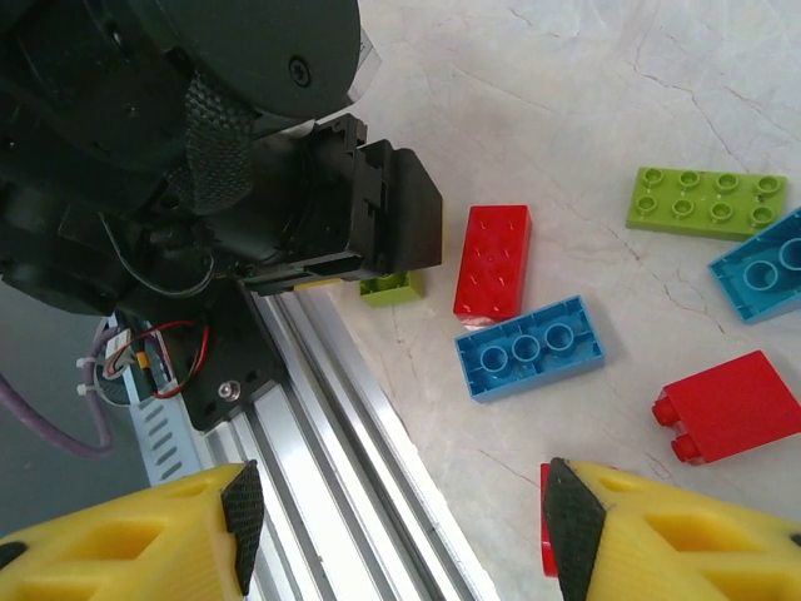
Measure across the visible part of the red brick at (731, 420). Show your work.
Physical size ≈ 3.2 cm
Edges: (711, 368), (743, 451)
Apparent size = √((743 − 711)² + (451 − 368)²) = 89 px
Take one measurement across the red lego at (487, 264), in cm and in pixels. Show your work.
Physical size ≈ 3.4 cm
Edges: (461, 261), (526, 270)
Apparent size = √((526 − 461)² + (270 − 261)²) = 66 px
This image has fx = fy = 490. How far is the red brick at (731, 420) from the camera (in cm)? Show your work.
Distance from the camera = focal length × physical size ÷ apparent size = 490 × 3.2 ÷ 89 = 17.6 cm
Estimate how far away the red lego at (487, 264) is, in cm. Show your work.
Distance from the camera = focal length × physical size ÷ apparent size = 490 × 3.4 ÷ 66 = 25.2 cm
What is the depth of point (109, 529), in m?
0.069
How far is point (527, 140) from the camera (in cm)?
29.6
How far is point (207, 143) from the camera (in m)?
0.114
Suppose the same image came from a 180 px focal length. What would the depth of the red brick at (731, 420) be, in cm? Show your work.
Distance from the camera = focal length × physical size ÷ apparent size = 180 × 3.2 ÷ 89 = 6.5 cm
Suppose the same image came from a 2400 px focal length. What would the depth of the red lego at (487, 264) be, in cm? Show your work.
Distance from the camera = focal length × physical size ÷ apparent size = 2400 × 3.4 ÷ 66 = 123.6 cm
